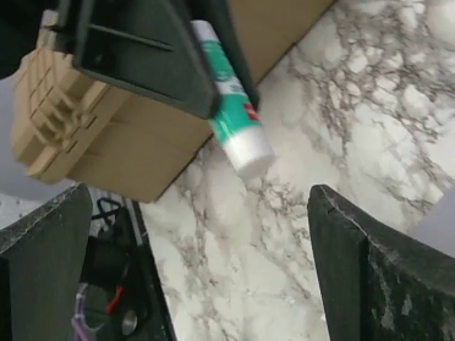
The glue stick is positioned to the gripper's right.
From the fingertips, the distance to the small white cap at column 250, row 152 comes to 4.5 cm.
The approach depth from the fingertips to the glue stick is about 4.6 cm.
